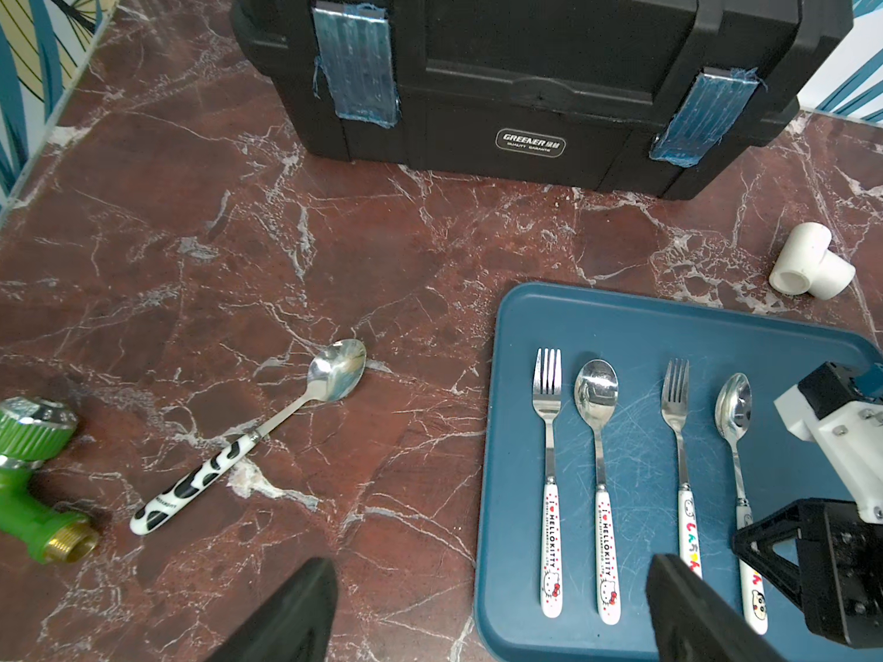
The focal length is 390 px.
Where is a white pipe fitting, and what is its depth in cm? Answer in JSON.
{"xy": [809, 269], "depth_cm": 36.8}
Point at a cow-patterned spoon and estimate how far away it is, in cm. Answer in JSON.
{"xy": [337, 366], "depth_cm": 28.3}
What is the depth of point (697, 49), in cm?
25.4
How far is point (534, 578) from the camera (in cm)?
28.4
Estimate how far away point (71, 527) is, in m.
0.242
